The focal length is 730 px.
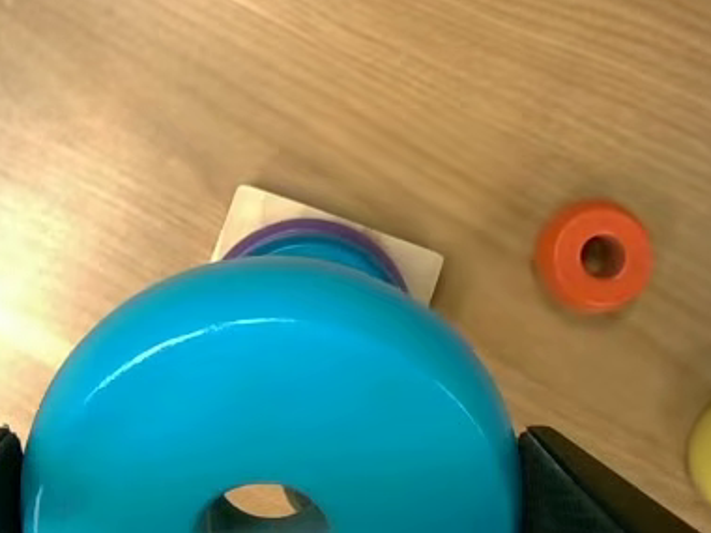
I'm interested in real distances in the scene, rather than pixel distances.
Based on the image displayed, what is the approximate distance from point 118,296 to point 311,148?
0.099 m

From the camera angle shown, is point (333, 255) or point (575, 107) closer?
point (333, 255)

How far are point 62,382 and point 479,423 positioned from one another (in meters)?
0.049

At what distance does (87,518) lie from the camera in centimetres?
8.3

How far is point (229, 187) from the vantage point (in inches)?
11.49

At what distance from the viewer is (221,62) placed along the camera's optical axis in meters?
0.288

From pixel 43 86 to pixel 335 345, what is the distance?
0.250 metres

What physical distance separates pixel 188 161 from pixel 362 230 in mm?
77

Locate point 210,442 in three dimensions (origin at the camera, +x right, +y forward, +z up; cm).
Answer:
(-1.6, 8.2, -2.0)

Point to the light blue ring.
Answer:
[268, 397]

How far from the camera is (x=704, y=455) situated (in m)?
0.304

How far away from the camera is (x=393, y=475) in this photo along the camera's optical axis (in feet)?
0.281

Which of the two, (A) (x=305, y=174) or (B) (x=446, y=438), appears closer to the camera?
(B) (x=446, y=438)

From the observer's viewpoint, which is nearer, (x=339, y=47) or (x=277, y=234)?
(x=277, y=234)

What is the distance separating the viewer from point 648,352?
0.313 metres

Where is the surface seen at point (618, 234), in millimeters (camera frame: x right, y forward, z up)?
(98, 288, 13)

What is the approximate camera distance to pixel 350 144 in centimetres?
29.6

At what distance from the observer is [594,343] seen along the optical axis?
0.311 metres
